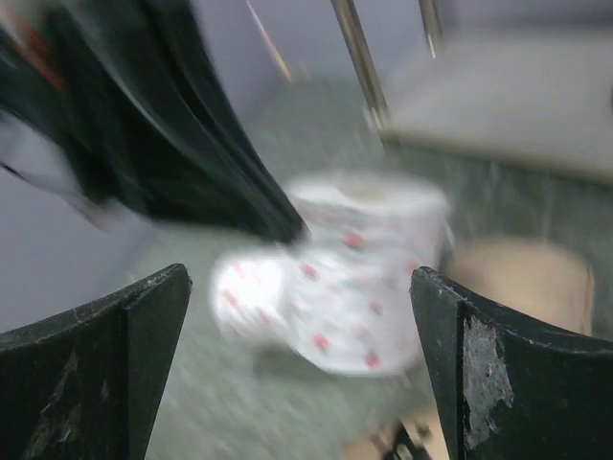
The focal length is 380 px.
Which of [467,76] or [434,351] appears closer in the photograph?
[434,351]

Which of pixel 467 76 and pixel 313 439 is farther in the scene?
pixel 467 76

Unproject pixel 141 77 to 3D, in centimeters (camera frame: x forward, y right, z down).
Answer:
(13.6, -6.3, -5.5)

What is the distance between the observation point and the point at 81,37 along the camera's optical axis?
124 mm

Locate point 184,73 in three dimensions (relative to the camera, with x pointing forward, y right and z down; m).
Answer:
(0.149, -0.052, -0.061)

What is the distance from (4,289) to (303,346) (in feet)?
1.76

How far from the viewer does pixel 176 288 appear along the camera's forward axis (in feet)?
0.45

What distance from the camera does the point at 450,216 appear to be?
46.7cm

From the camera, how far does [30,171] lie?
21.34 inches

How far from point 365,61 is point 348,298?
337 millimetres

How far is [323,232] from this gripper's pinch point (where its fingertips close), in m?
0.09

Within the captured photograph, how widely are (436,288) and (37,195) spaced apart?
0.63 meters

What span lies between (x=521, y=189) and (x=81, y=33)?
46.2 centimetres

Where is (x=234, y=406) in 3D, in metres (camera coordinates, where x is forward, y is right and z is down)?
(0.441, -0.094, 0.211)

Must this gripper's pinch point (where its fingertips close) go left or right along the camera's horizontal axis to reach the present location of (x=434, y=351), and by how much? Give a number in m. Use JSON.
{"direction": "right", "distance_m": 0.041}

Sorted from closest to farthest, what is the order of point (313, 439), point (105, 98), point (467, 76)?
point (105, 98) < point (313, 439) < point (467, 76)

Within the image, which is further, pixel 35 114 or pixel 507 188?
pixel 507 188

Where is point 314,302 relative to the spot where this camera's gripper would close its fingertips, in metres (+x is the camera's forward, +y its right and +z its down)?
(0.105, 0.004, 0.034)

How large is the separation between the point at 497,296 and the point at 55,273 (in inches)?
25.19

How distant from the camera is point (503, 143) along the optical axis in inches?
16.50

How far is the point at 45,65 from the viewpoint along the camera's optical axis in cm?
12.8

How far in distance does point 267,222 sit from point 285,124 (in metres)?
0.58

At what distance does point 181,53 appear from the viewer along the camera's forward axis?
0.15 m

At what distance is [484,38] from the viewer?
1.737ft

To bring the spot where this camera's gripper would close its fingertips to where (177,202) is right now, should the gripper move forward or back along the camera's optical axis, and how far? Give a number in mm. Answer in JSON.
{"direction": "forward", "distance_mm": 32}

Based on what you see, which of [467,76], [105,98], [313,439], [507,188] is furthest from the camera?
[467,76]

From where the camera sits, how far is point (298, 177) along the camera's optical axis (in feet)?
2.03
